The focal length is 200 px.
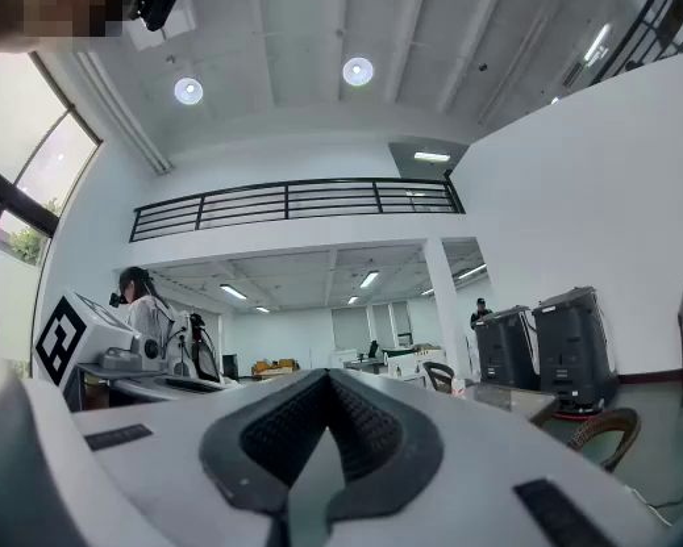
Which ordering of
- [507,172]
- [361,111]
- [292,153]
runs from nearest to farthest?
[507,172] → [292,153] → [361,111]

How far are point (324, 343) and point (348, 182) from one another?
4954 millimetres

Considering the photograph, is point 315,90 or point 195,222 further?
point 315,90

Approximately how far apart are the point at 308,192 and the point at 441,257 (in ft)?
7.27

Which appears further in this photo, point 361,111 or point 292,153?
point 361,111

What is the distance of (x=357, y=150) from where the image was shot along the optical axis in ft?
11.19

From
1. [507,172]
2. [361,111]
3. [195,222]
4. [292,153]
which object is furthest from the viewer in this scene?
[361,111]

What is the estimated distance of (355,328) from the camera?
6352 millimetres

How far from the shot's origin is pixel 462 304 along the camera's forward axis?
6.29 metres

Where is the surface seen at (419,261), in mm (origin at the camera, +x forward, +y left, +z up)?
(4046, -1633, 257)

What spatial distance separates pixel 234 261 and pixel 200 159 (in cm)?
227.1

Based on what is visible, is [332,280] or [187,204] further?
[332,280]

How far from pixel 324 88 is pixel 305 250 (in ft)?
12.03

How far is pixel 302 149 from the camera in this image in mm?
3279

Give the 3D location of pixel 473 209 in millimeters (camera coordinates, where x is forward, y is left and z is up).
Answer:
(2839, -2145, 1021)

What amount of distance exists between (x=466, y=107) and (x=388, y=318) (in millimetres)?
6491

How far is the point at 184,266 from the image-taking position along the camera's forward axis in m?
2.97

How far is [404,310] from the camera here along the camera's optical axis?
6357mm

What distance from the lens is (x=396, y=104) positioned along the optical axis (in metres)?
3.85

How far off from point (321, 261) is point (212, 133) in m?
3.59

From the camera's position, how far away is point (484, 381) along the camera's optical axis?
1884 mm

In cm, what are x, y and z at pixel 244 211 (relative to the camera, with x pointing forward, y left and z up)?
(278.1, 149.7, 96.5)

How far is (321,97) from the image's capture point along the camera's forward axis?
347.2 cm
